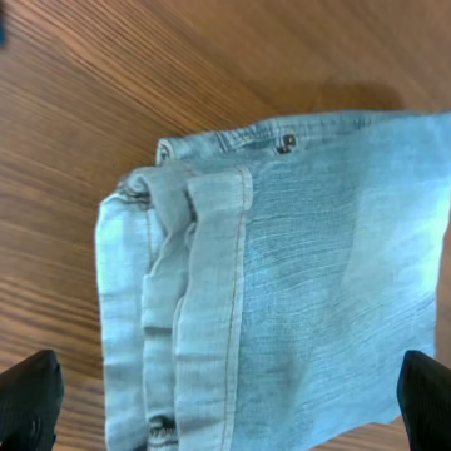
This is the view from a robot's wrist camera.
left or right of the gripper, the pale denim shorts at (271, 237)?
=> Going by the photo, right.
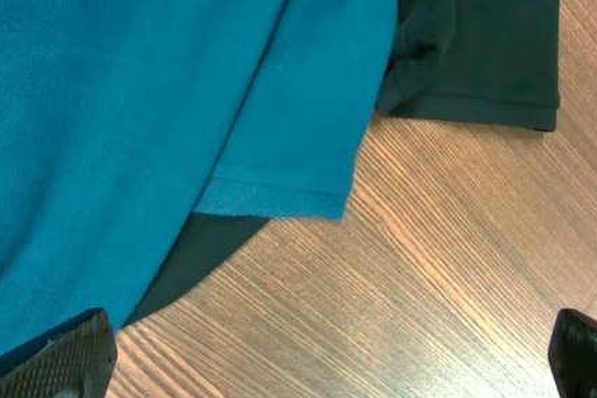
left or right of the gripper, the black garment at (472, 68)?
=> Going by the photo, right.
